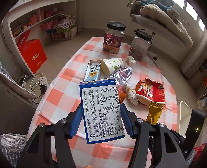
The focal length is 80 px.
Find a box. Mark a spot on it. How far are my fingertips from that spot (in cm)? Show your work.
Where the fingertips would meet: pixel (101, 106), depth: about 13.1 cm
Box: pixel (102, 111), depth: about 10.9 cm
Forward = object depth - fingertip depth = 10.9 - 13.1 = -2.2 cm
Right of the fingertips: about 0.1 cm
Down from the fingertips: about 0.1 cm
Straight-line distance = sqrt(forward^2 + right^2 + down^2) = sqrt((-2.2)^2 + 0.1^2 + 0.1^2) = 2.2 cm
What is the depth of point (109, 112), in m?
0.11
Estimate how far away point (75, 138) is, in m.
0.20
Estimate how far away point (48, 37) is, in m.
0.94
